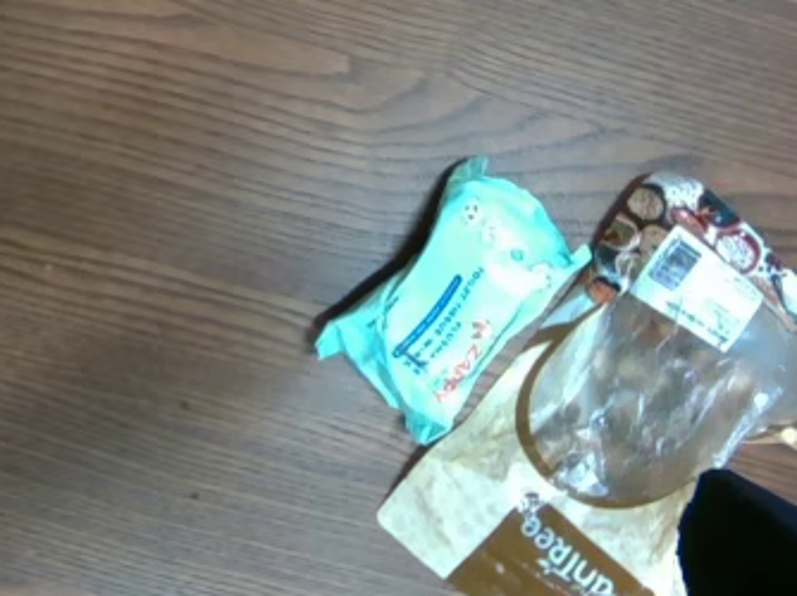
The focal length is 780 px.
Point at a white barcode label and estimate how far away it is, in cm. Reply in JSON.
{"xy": [688, 284], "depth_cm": 35.9}
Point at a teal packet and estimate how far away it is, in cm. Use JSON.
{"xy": [423, 332], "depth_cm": 35.4}
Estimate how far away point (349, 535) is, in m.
0.381
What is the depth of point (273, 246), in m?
0.382
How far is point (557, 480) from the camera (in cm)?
35.8
